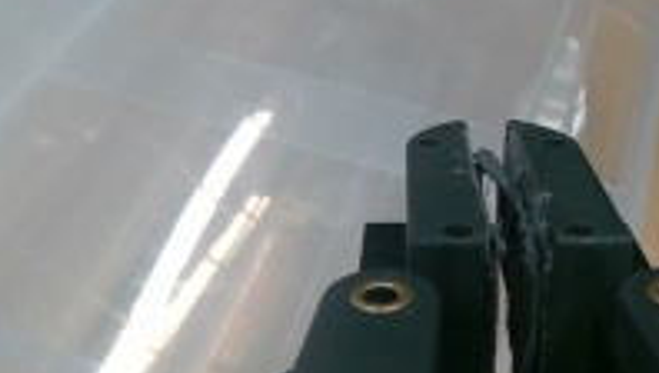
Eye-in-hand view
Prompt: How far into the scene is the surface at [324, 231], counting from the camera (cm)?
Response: 31.6 cm

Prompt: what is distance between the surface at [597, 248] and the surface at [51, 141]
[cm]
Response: 32.5 cm

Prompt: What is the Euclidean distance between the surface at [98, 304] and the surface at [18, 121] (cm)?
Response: 11.5 cm

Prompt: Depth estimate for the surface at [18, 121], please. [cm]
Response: 36.9 cm

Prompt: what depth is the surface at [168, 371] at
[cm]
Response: 28.4 cm

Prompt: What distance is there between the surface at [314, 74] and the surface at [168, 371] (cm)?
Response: 16.4 cm

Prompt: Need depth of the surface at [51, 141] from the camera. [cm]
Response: 36.0 cm

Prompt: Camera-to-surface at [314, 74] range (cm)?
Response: 37.3 cm

